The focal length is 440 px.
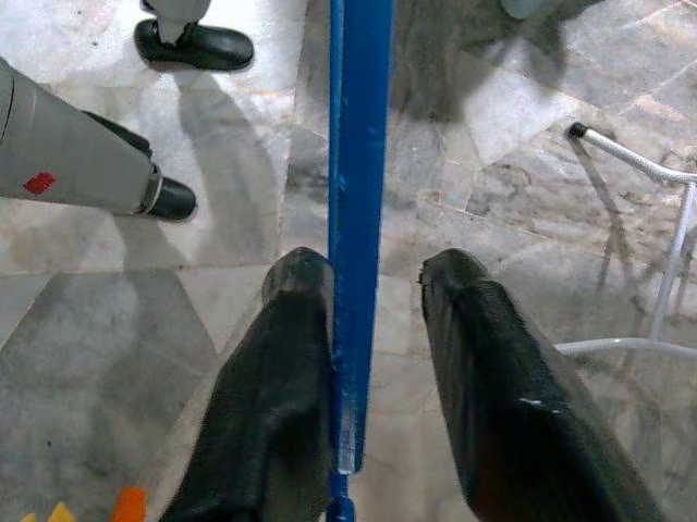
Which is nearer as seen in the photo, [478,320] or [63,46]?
[478,320]

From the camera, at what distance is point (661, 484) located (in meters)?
1.01

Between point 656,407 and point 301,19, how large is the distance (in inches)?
43.92

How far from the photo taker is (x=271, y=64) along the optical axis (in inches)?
30.70

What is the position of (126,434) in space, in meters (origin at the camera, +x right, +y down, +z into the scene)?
(-0.392, 0.314, 0.774)

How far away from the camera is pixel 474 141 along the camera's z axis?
2.870 feet

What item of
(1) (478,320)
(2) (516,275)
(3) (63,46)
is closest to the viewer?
(1) (478,320)

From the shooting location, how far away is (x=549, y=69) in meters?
0.91

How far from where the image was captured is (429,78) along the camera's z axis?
0.85 meters

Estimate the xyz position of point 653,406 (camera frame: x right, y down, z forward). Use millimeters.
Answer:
(689, 339, 995)

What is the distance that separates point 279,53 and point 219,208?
0.968 ft

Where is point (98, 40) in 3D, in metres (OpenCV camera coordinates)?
(-0.403, -0.348, 0.706)

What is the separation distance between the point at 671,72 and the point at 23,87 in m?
1.19

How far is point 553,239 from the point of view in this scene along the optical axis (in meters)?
0.93

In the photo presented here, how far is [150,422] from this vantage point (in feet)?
2.56

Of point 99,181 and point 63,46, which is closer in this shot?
point 99,181

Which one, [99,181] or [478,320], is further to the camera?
[99,181]

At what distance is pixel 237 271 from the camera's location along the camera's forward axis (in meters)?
0.79

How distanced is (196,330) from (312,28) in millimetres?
579

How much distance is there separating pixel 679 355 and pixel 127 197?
0.92 meters

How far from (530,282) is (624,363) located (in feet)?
0.99

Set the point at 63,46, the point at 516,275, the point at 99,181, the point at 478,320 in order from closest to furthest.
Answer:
1. the point at 478,320
2. the point at 99,181
3. the point at 63,46
4. the point at 516,275

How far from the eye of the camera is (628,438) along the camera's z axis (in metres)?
0.98
